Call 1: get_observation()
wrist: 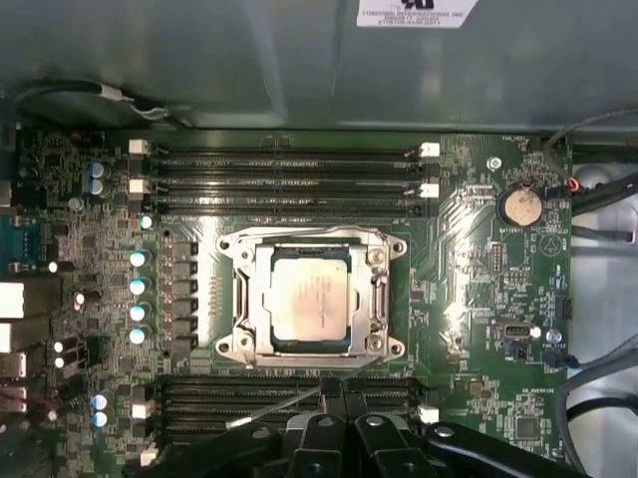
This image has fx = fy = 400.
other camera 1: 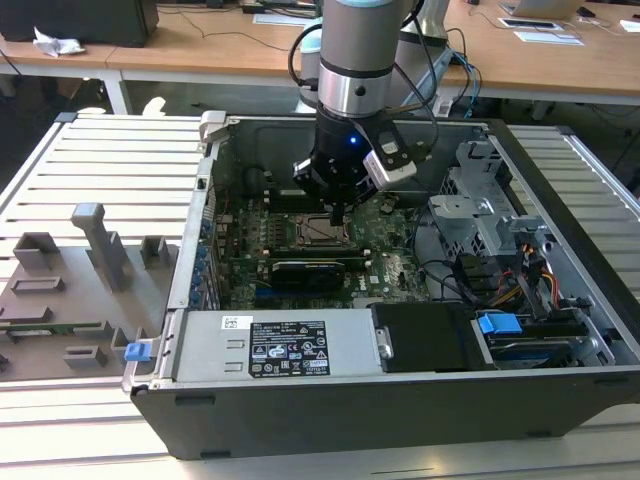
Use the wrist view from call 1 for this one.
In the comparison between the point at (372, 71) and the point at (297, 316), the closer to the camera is the point at (372, 71).
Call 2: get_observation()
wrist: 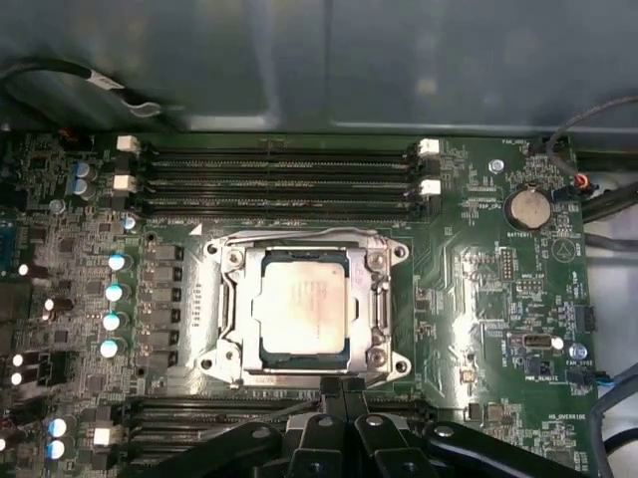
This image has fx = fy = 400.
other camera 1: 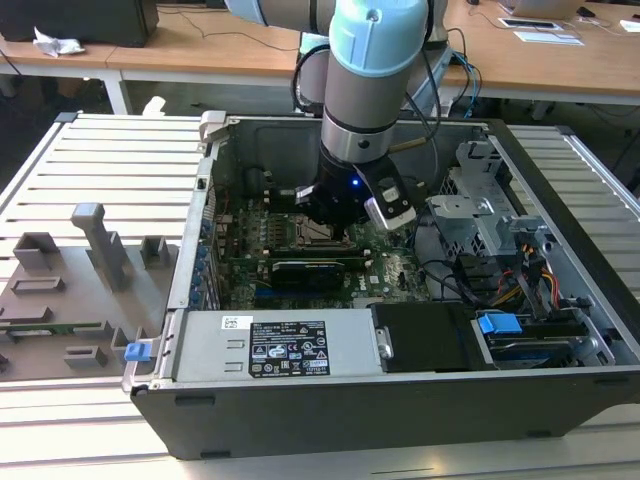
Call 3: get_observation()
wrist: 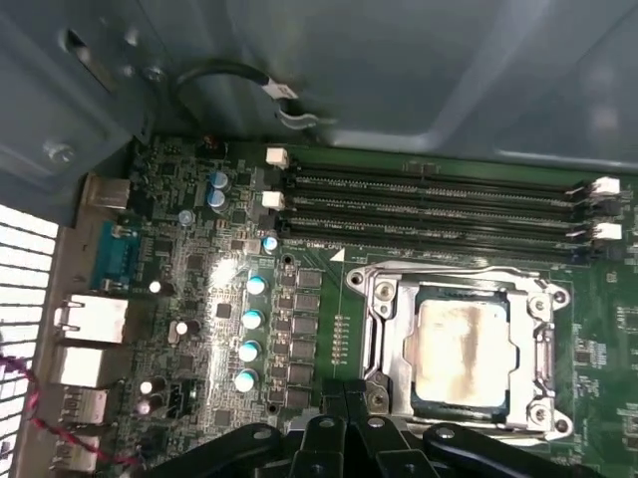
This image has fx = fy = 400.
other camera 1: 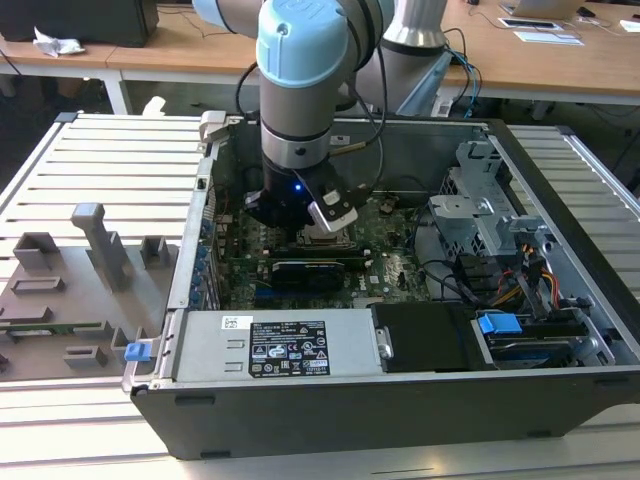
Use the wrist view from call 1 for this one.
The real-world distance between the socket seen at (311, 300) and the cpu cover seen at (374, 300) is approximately 3.3 centimeters.
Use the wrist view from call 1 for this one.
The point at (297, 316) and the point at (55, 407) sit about 13.7 centimeters from each other.
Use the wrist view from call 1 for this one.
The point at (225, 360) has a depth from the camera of 21.6 centimeters.
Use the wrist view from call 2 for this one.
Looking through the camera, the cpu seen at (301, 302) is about 18.8 centimeters away.
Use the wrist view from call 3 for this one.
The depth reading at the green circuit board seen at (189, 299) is 18.0 centimeters.
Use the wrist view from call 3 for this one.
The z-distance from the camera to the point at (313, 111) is 17.0 centimeters.
